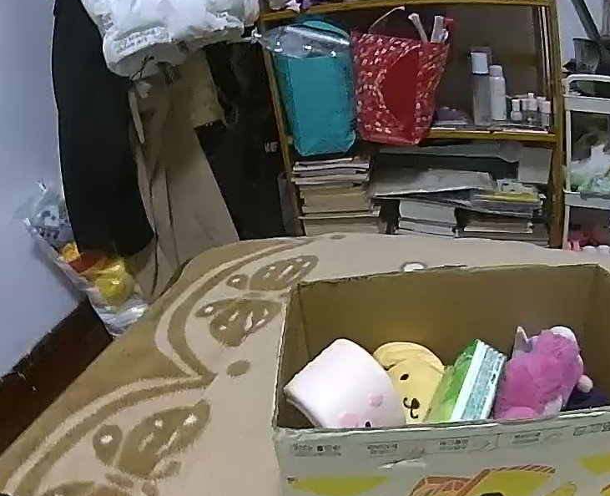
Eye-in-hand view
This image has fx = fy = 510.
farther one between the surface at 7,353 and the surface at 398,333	the surface at 7,353
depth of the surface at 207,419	41.7 cm
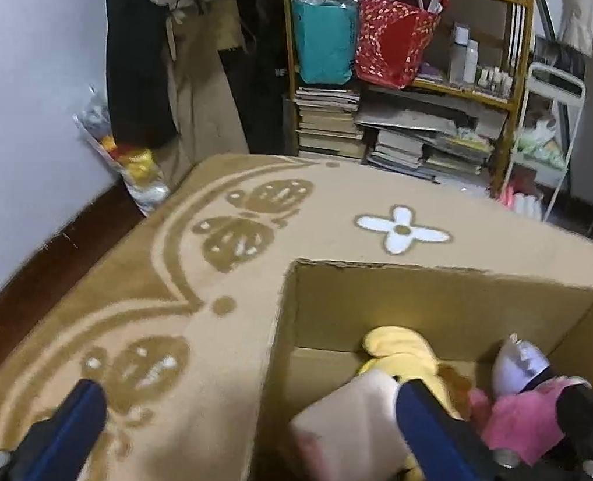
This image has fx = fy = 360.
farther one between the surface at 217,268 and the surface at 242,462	the surface at 217,268
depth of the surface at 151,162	105.5 cm
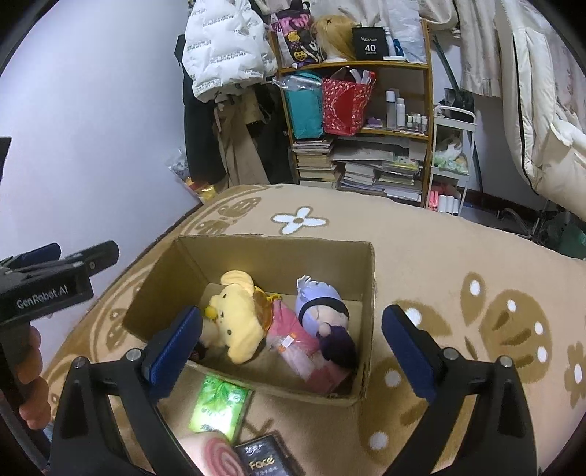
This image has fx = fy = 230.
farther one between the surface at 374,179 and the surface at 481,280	the surface at 374,179
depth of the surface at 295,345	23.5 cm
